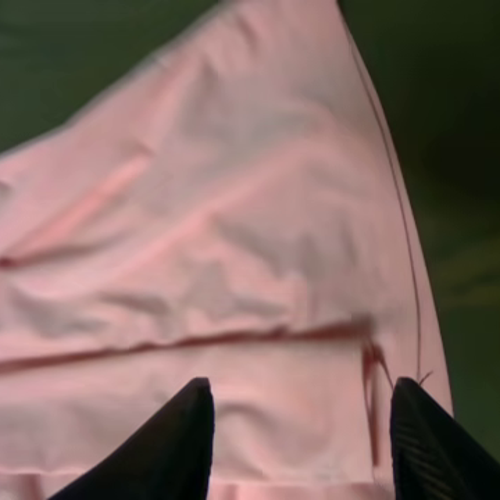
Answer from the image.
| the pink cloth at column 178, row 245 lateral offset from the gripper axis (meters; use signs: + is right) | -0.08 |
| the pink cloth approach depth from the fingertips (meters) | 0.19 |
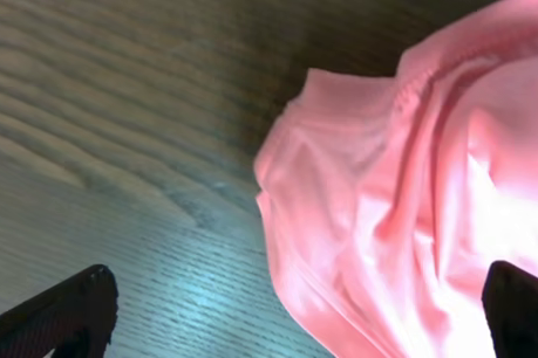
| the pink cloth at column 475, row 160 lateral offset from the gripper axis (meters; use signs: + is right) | 0.09 |
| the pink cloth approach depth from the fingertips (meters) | 0.09 |
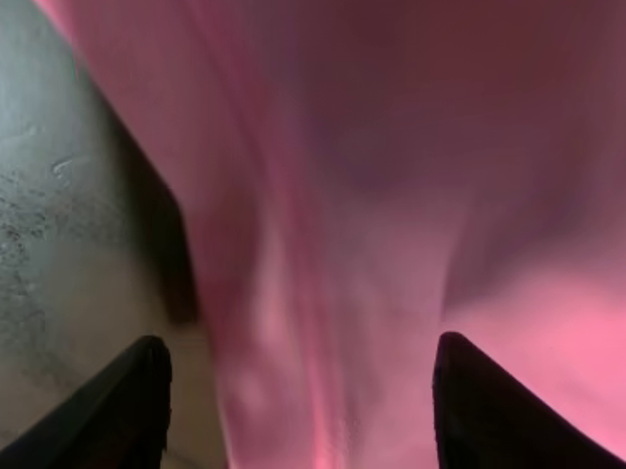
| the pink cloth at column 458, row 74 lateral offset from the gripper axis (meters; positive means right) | 0.03 |
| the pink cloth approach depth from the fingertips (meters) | 0.01 |
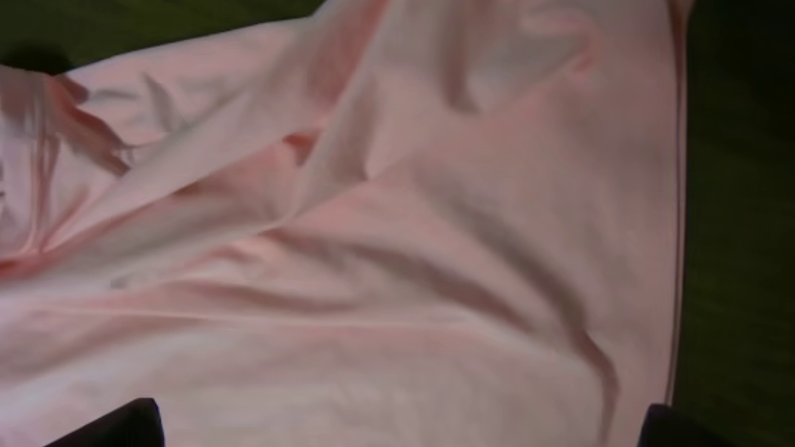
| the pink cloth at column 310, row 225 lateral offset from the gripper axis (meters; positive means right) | -0.05 |
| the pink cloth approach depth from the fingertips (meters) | 0.16 |
